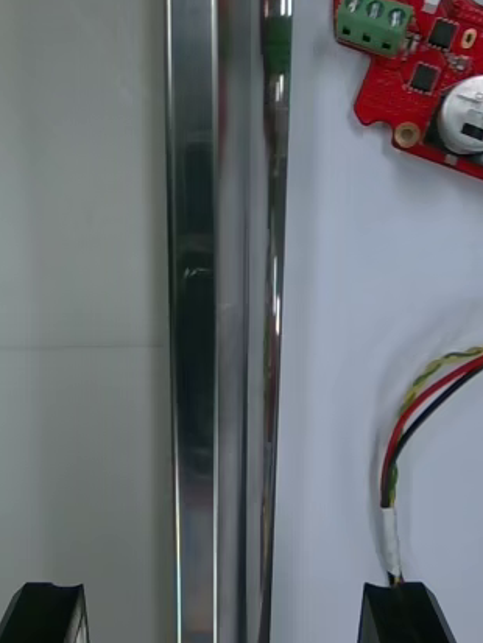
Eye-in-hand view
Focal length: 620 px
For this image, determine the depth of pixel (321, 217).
16.1 cm.
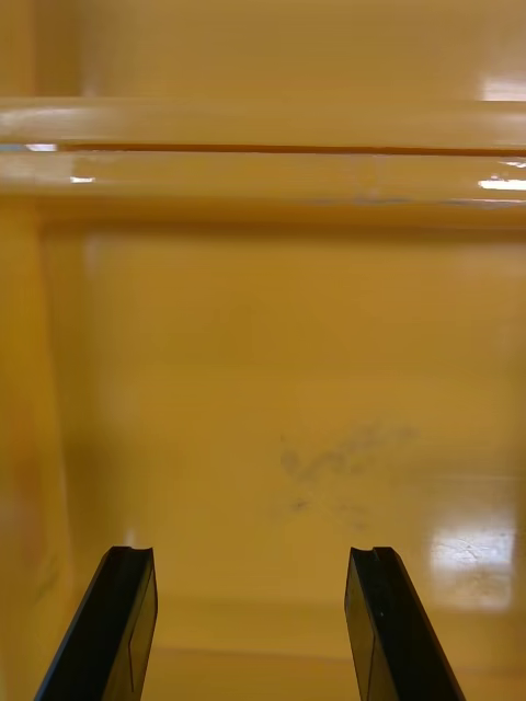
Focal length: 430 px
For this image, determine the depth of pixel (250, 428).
23.9 cm.
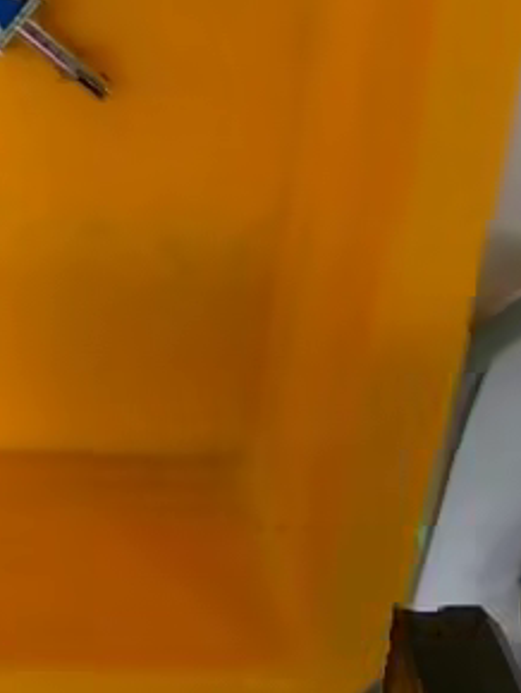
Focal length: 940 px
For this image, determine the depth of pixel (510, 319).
21.7 cm.
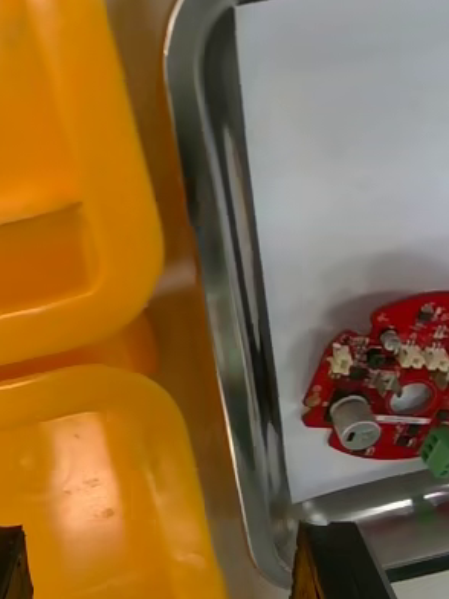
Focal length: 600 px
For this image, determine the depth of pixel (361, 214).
22.9 cm.
